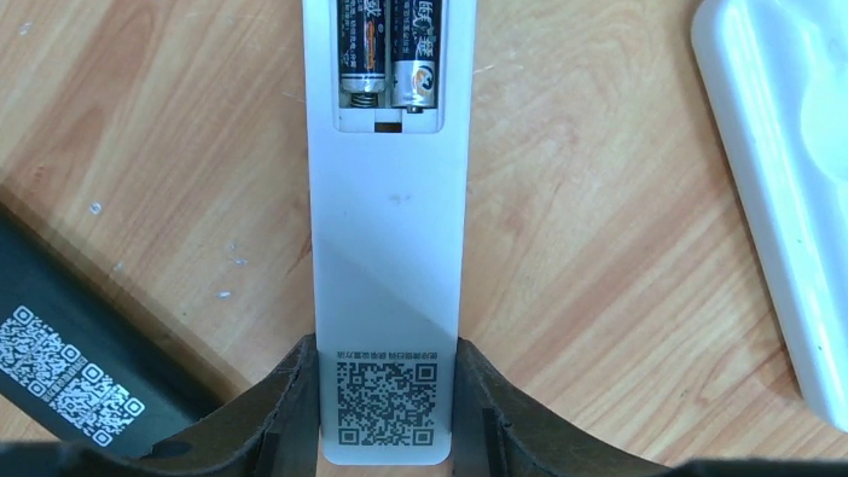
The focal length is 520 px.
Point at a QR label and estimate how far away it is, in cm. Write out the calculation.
Pixel: (27, 349)
Opposite edges: (0, 327), (125, 428)
Span in the image = sqrt((125 - 0)^2 + (428 - 327)^2) = 161 px
Real span: about 4.0 cm
Depth = focal length * real span / span in the image = 520 * 4.0 / 161 = 12.9 cm
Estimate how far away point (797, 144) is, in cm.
12.2
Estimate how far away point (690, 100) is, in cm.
13.6
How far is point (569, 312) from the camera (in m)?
0.152
